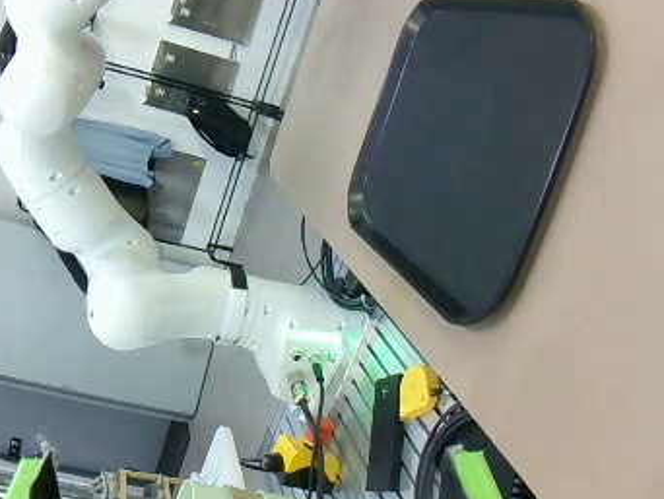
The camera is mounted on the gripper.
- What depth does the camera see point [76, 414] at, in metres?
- The camera is 4.60 m from point [76, 414].
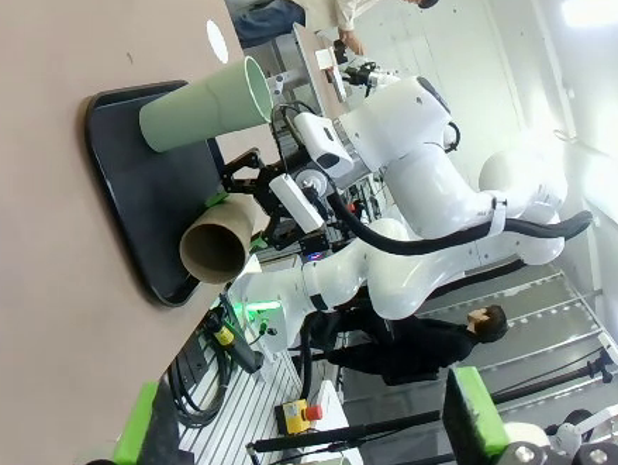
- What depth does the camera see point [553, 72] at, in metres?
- The camera is 3.58 m from point [553, 72].
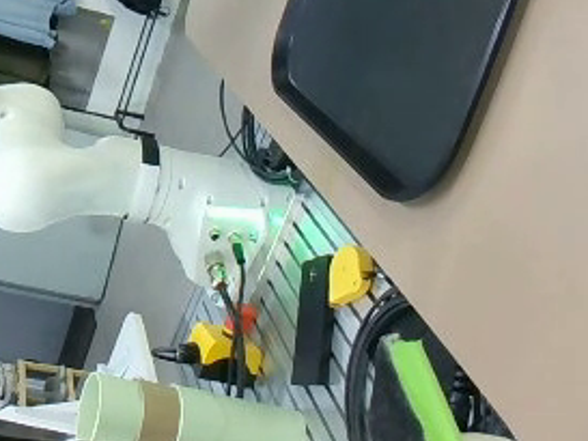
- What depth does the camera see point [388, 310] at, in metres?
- The camera is 0.76 m from point [388, 310].
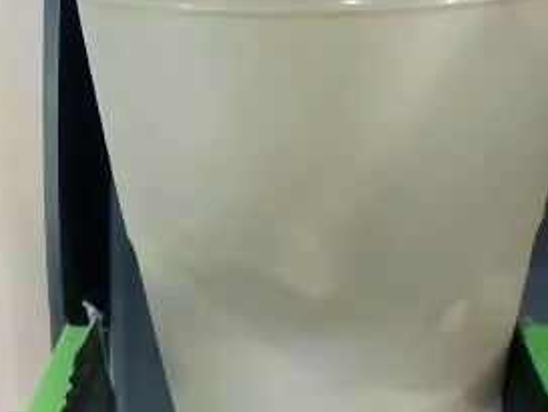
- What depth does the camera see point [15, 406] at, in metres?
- The camera is 0.23 m from point [15, 406].
